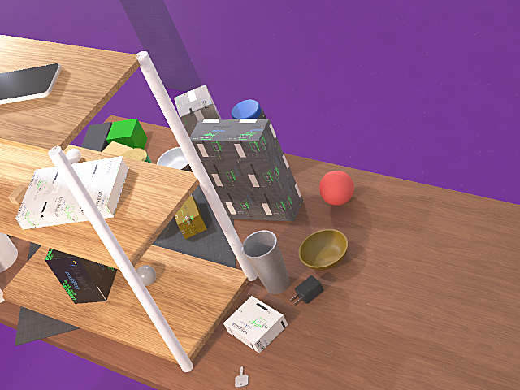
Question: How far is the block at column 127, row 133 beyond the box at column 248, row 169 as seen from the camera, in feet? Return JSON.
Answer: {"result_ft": 1.2}

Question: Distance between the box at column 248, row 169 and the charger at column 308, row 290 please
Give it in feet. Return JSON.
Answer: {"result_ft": 0.9}

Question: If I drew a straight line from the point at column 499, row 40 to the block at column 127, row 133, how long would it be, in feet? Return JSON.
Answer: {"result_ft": 5.1}

